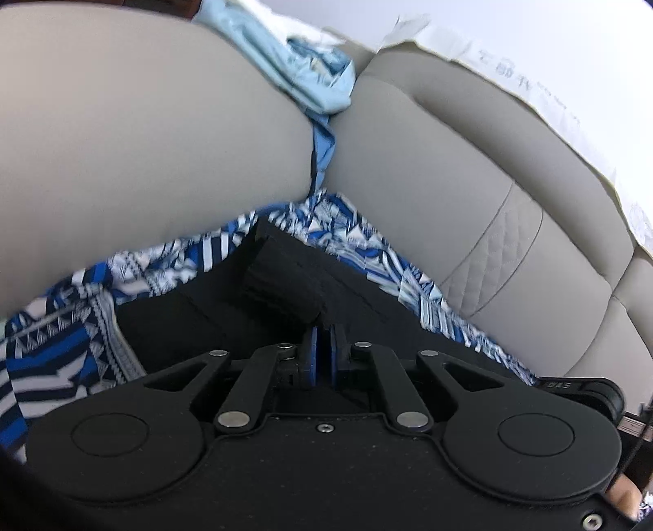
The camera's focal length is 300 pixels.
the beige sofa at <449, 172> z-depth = 17.3 inches
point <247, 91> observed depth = 11.9 inches
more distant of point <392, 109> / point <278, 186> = Point <392, 109>
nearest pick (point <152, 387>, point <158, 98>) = Point <152, 387>
